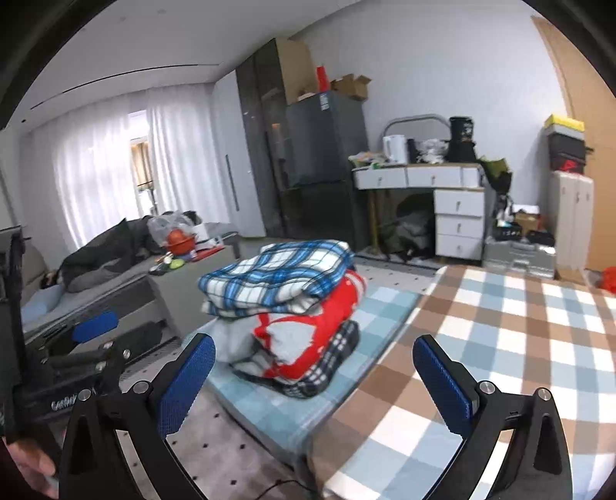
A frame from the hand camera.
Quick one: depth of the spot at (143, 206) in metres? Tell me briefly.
Looks like 2.18 m.
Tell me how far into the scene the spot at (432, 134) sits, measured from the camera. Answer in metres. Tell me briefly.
Somewhere near 1.50 m.
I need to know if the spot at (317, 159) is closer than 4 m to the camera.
yes
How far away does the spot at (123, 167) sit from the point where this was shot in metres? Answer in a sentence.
It's roughly 1.87 m from the lens.
